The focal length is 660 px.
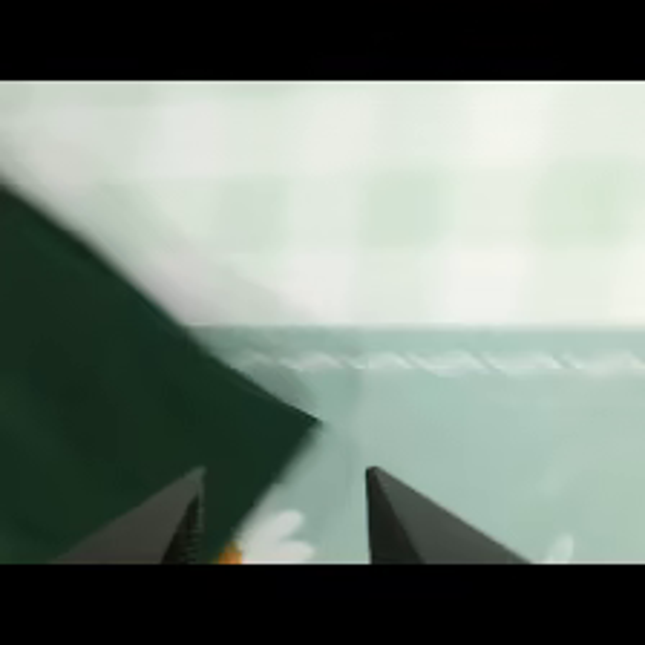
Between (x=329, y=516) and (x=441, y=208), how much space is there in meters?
0.17

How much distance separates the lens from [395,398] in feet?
1.09

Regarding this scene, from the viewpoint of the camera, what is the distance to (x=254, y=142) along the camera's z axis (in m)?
0.33

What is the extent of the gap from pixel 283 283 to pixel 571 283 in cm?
13.7

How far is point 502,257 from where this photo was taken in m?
0.31

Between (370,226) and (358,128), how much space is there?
0.05 m

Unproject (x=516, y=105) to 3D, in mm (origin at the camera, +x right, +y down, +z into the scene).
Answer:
(106, -113, 295)

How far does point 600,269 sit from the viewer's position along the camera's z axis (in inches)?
11.63

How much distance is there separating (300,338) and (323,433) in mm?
52

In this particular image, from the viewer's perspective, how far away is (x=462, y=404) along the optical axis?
0.32 meters

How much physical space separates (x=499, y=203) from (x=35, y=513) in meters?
0.31

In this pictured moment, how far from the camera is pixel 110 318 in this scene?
0.37 meters

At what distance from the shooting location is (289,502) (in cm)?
36.1

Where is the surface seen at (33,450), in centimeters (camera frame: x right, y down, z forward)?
(-14.7, 5.5, 39.3)

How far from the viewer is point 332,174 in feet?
1.07

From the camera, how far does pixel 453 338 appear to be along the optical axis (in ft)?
1.05

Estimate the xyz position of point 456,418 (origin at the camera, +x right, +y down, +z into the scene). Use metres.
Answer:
(0.087, 0.030, 0.324)

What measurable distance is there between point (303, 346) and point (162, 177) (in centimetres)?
11.8
